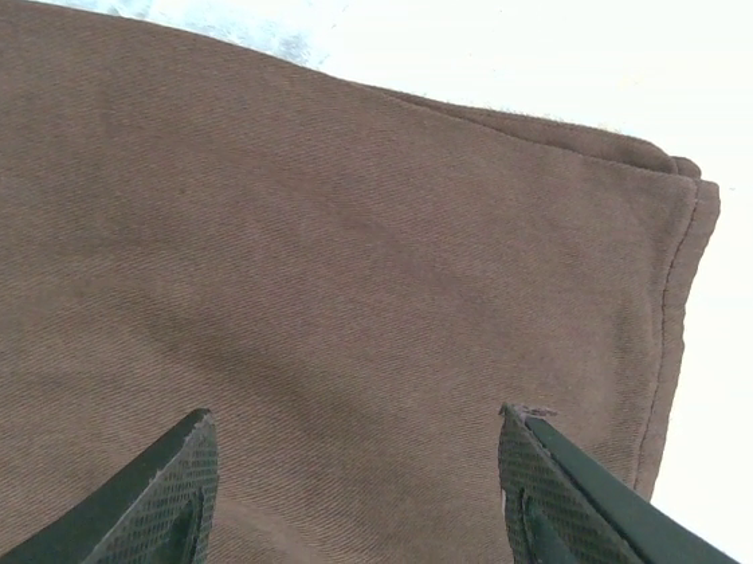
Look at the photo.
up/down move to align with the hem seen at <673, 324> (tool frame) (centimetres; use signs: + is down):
6.5
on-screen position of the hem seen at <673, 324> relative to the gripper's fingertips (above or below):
above
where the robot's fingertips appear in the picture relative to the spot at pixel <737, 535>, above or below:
above
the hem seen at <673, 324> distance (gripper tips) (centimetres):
20.7
